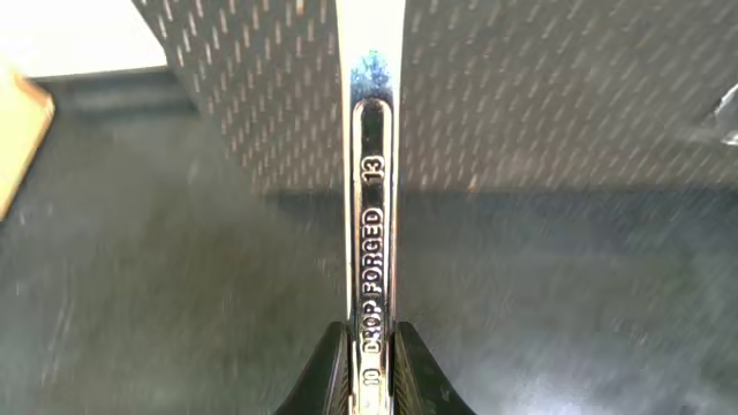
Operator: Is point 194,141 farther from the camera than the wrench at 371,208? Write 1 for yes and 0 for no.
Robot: 1
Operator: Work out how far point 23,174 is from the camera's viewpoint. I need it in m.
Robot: Looks like 0.543 m.
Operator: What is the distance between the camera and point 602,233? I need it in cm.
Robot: Maybe 36.4 cm.
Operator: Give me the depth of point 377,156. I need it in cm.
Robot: It's about 8.3 cm away.
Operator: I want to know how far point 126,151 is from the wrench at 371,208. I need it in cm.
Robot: That's roughly 55.8 cm.
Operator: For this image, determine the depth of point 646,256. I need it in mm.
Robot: Roughly 348 mm.
